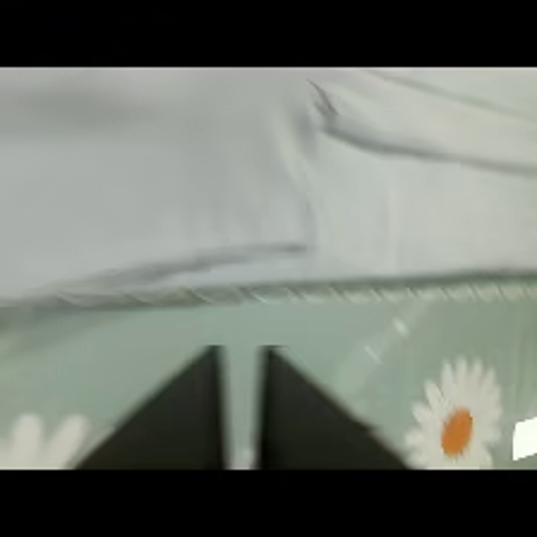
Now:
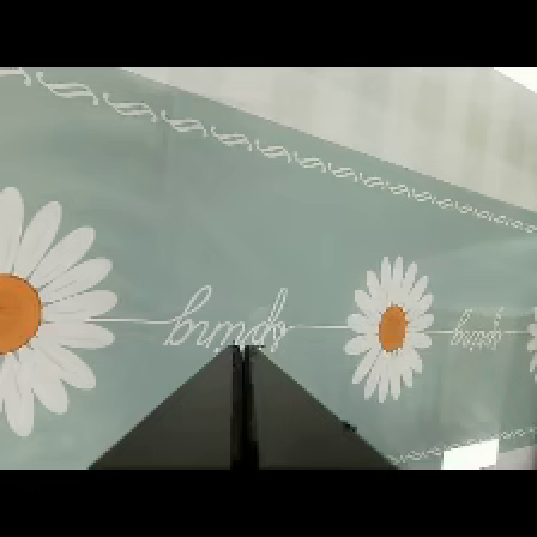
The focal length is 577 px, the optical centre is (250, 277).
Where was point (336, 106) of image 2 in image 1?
[384, 226]
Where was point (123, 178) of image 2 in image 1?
[156, 370]
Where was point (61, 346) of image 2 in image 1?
out of view
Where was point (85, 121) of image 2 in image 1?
[111, 323]
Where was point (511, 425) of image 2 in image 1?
out of view
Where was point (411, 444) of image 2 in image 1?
out of view
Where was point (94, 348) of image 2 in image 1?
out of view
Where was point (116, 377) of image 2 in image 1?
out of view
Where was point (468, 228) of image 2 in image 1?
out of view
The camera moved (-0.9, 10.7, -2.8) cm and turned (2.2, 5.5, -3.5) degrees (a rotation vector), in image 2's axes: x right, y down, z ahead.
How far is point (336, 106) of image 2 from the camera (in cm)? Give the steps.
Match in image 1: (384, 226)
Lens distortion: small
Without the rotation = (384, 226) rotated by (-2.2, -5.5, 3.5) degrees = (329, 255)
Shift in y = 255 - 106 = 149 px
Pixels from centre = 255 - 277 = -22 px
Depth = (focal length * move down - pixels from centre * move ahead) / shift = (577 * 10.7 - (-22) * (-2.8)) / 149 = (6173.9 - 61.6) / 149 = 6112.3 / 149 = 41.0 cm
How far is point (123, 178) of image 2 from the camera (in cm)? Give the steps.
Match in image 1: (156, 370)
Lens distortion: small
Without the rotation = (156, 370) rotated by (-2.2, -5.5, 3.5) degrees = (91, 387)
Shift in y = 387 - 178 = 209 px
Pixels from centre = 387 - 277 = 110 px
Depth = (focal length * move down - pixels from centre * move ahead) / shift = (577 * 10.7 - 110 * (-2.8)) / 209 = (6173.9 - (-308)) / 209 = 6481.9 / 209 = 31.0 cm
